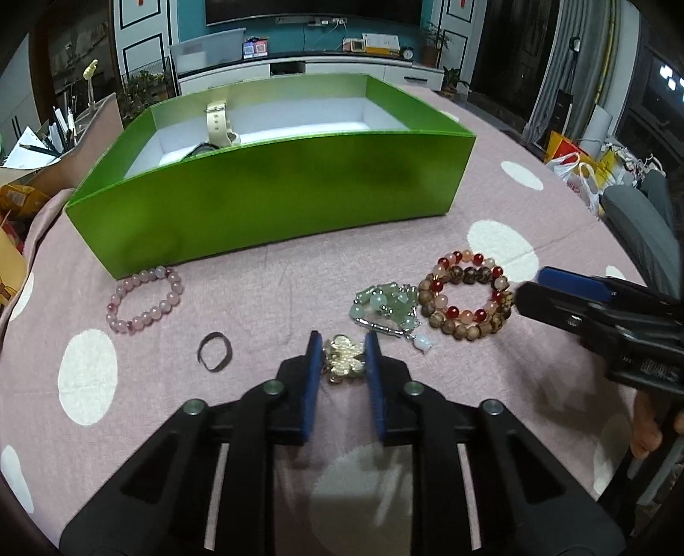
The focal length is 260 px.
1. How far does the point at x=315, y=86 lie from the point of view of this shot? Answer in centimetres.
25.8 centimetres
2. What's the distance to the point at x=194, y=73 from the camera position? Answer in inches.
42.8 inches
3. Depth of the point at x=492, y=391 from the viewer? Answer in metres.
0.118 metres
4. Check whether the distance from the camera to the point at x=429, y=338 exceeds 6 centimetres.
yes
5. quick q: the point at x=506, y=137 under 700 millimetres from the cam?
yes
